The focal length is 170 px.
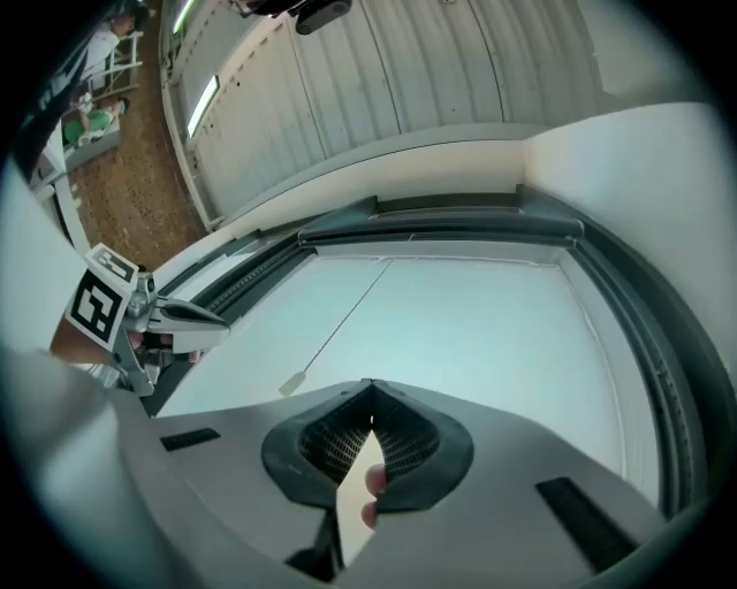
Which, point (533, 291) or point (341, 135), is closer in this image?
point (533, 291)

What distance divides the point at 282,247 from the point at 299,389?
498mm

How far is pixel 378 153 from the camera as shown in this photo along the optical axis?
983 millimetres

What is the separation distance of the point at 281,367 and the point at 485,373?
30.2 cm

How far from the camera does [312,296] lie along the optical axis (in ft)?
1.38

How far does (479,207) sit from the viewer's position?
2.700ft

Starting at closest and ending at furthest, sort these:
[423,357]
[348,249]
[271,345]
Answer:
1. [423,357]
2. [271,345]
3. [348,249]

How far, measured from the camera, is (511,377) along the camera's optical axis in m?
0.17

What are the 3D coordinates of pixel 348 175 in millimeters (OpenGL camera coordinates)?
(-172, 860, -1089)

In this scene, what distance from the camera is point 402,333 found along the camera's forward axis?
268mm

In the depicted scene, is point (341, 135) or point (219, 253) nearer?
point (341, 135)

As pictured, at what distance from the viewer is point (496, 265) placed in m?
0.35

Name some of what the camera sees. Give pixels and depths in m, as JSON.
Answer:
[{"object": "toggle", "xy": [295, 383], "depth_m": 0.231}]

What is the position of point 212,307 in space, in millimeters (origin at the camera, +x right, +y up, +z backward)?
(-413, -30, -355)

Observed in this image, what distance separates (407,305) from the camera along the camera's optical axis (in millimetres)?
319

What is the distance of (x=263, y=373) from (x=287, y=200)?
1.73 metres

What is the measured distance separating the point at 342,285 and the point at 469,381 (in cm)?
33.7

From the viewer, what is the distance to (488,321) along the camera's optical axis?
24.2cm
